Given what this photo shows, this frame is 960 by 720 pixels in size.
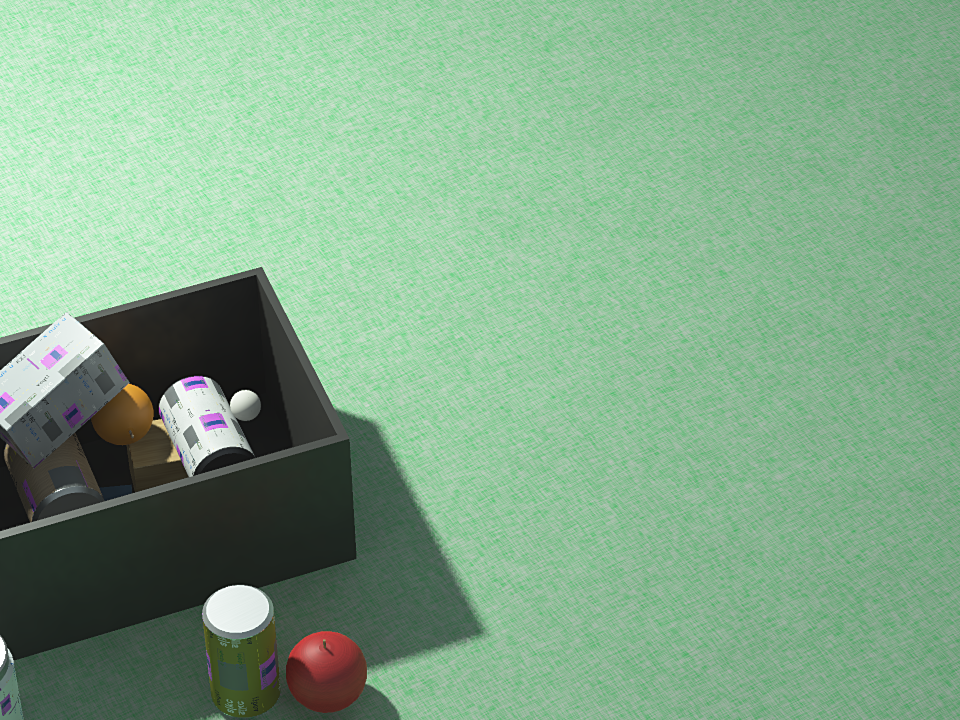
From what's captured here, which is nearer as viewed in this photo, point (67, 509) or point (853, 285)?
point (67, 509)

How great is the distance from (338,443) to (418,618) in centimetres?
19.7

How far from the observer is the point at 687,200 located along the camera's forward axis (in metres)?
3.59

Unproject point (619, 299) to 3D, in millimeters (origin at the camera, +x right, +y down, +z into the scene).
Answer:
(149, -65, 3479)

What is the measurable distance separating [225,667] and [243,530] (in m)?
0.16

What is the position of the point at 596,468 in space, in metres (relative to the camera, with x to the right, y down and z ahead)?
(0.118, 0.110, 3.301)

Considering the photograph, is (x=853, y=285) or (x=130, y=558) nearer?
(x=130, y=558)

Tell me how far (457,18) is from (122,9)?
39.6 cm

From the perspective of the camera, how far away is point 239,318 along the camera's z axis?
3.30 m

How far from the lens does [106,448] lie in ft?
10.91

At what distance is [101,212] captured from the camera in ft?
11.78

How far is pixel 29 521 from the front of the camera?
10.681ft

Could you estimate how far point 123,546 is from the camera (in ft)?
10.11

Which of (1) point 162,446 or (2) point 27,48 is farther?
(2) point 27,48

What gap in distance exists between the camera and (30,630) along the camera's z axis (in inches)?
122.45

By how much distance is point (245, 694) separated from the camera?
9.992ft

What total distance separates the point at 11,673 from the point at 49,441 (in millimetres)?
264
